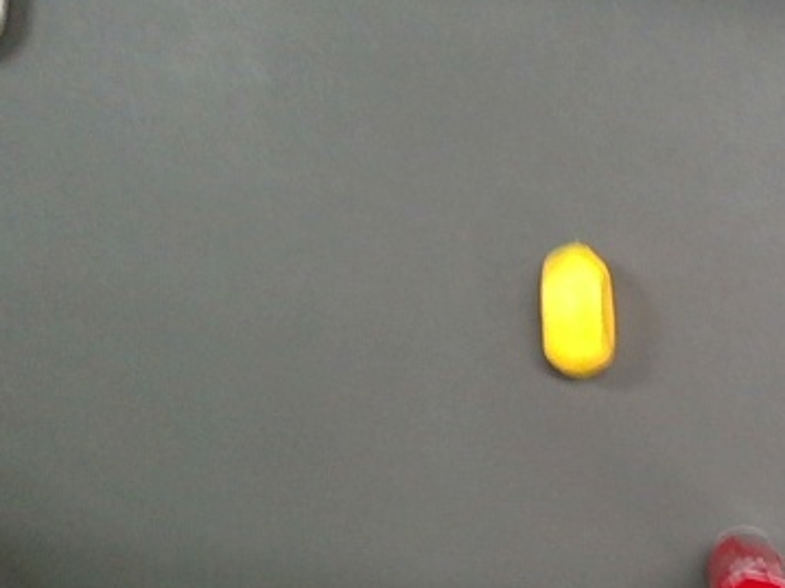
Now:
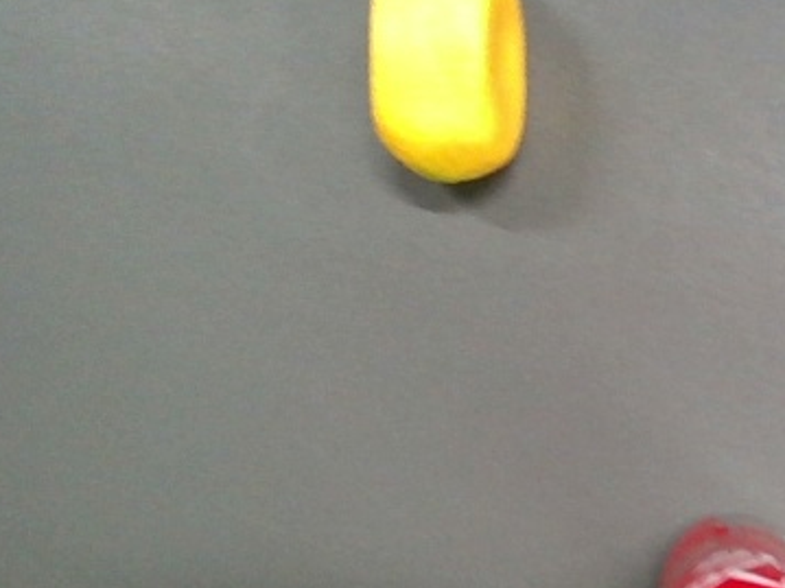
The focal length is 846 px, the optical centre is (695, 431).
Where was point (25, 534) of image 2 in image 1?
[361, 568]
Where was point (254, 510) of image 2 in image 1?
[483, 546]
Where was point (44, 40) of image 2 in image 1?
[350, 303]
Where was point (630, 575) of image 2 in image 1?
[689, 565]
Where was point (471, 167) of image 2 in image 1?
[592, 368]
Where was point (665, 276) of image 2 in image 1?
[696, 404]
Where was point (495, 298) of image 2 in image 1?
[605, 423]
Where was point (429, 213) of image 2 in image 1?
[566, 380]
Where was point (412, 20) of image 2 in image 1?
[564, 304]
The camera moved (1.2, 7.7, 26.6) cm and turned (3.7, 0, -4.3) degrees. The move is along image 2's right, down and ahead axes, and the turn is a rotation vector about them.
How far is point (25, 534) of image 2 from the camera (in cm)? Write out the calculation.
Match in image 1: (361, 568)
Lens distortion: too large to triangulate
Estimated depth ≈ 31.5 cm
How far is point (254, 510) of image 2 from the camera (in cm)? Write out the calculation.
Match in image 1: (483, 546)
Lens distortion: small
Corrected for the turn = (483, 546) rotated by (-3.7, 0, 4.3) degrees = (471, 586)
Shift in x = 471 − 254 = 217 px
Pixels from centre = 471 − 695 = -224 px
Depth = (focal length × move right − pixels from centre × move ahead) / shift = (846 × 1.2 − (-224) × 26.6) / 217 = (1015.2 − (-5958.4)) / 217 = 6973.6 / 217 = 32.1 cm
